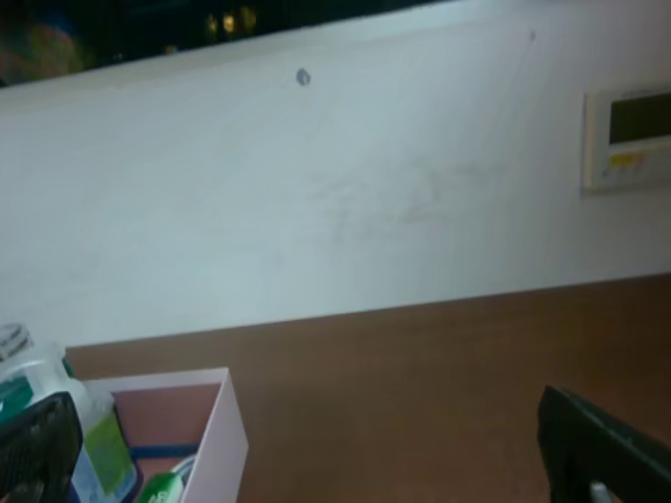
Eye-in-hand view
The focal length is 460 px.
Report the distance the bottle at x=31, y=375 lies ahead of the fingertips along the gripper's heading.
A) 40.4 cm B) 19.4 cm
B) 19.4 cm

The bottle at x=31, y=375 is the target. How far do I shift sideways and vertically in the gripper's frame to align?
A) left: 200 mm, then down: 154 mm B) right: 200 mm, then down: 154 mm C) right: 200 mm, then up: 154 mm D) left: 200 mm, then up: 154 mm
A) left: 200 mm, then down: 154 mm

